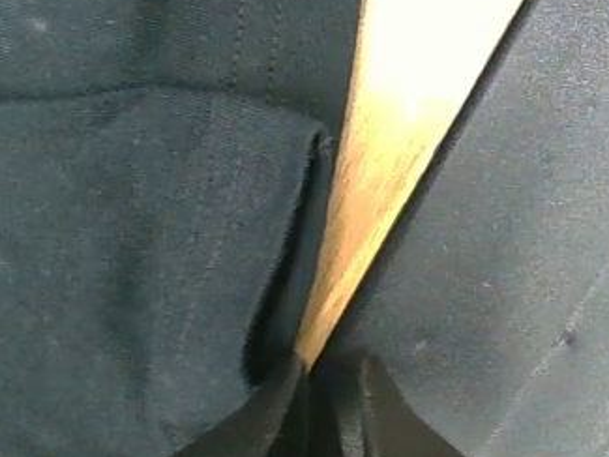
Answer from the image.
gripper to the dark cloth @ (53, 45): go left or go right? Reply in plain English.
In the photo, the dark cloth @ (53, 45) is found to the left of the gripper.
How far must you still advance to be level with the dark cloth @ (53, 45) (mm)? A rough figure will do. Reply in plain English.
The remaining forward travel before the fingers are even with the dark cloth @ (53, 45) is 36 mm.
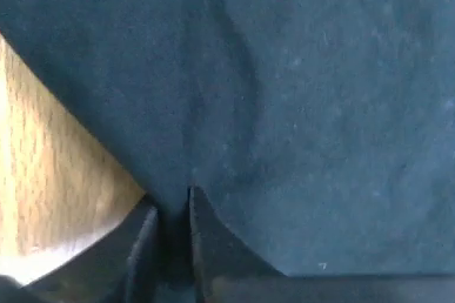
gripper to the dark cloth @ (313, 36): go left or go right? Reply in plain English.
In the photo, the dark cloth @ (313, 36) is found to the right of the gripper.
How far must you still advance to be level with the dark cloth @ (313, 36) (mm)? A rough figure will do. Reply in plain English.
The remaining forward travel before the fingers are even with the dark cloth @ (313, 36) is 34 mm.
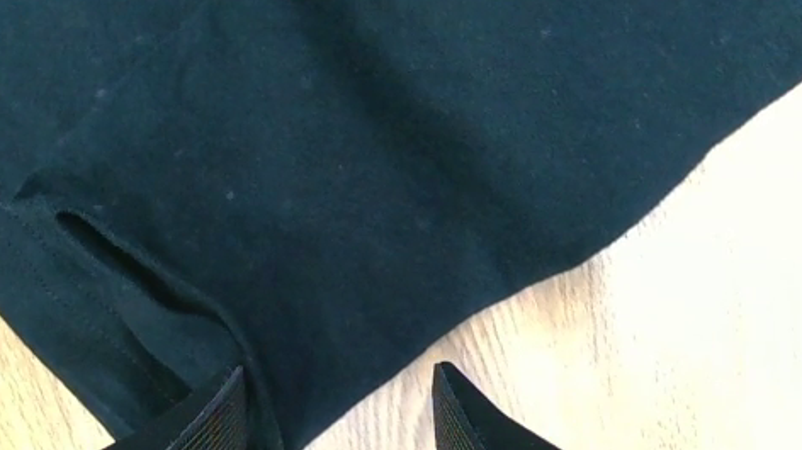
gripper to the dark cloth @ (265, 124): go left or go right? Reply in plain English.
In the photo, the dark cloth @ (265, 124) is found to the left of the gripper.
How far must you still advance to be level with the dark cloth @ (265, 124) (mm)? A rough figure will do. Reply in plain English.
The remaining forward travel before the fingers are even with the dark cloth @ (265, 124) is 53 mm.
